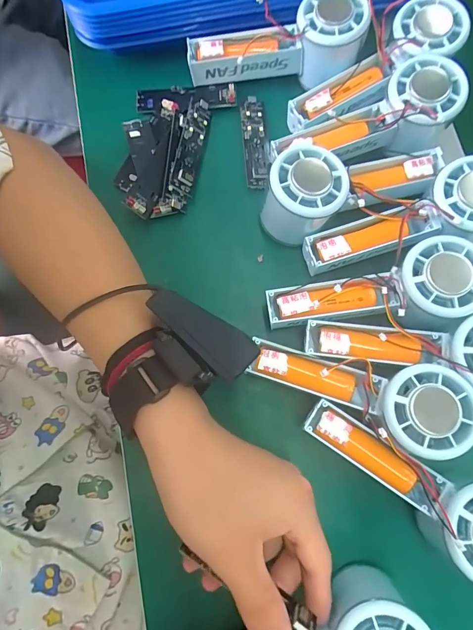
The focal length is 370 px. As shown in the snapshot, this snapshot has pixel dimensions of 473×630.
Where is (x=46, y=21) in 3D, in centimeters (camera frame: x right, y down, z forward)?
(-27.6, -42.6, 53.6)

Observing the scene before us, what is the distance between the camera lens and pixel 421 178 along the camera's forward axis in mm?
297

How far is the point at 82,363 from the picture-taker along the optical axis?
0.44 metres

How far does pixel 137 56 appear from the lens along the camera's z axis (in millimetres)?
338

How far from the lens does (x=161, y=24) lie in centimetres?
30.7

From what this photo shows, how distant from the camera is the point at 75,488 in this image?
40.7cm

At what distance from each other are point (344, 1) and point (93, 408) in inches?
18.00

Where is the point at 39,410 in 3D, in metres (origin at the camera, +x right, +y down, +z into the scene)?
(-0.221, 0.107, 0.415)

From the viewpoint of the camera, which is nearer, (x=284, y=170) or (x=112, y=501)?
(x=284, y=170)

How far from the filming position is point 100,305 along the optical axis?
23.6cm

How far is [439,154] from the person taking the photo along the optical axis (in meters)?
0.30

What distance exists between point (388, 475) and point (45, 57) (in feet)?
2.16

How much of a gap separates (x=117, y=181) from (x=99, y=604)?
1.418 ft

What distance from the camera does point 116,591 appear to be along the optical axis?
39.1cm

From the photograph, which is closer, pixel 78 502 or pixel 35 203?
pixel 35 203

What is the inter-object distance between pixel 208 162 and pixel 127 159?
69 mm

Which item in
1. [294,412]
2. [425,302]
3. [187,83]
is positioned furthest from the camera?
[187,83]

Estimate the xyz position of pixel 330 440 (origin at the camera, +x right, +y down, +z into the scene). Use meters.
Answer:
(0.064, 0.086, 0.253)

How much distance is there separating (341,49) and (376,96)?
47 millimetres

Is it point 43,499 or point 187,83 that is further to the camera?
point 43,499

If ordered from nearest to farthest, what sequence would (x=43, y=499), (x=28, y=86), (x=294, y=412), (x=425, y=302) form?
(x=425, y=302)
(x=294, y=412)
(x=43, y=499)
(x=28, y=86)

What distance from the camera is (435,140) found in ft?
0.99

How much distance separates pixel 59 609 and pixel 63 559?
1.81 inches
